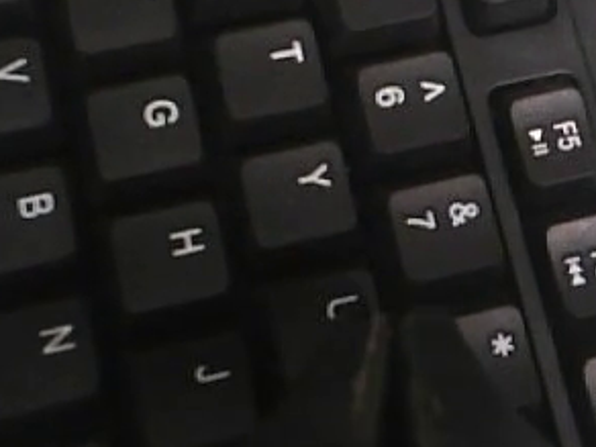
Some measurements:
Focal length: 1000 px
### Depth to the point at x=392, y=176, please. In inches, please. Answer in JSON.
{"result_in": 5.6}

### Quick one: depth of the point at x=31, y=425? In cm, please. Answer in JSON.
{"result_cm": 13.6}

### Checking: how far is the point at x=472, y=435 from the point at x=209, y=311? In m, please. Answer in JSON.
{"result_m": 0.060}

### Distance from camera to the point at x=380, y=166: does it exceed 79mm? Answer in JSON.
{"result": true}

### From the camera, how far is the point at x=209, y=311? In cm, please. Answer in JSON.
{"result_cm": 13.9}

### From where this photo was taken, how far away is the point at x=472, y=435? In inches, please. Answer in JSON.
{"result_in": 3.4}

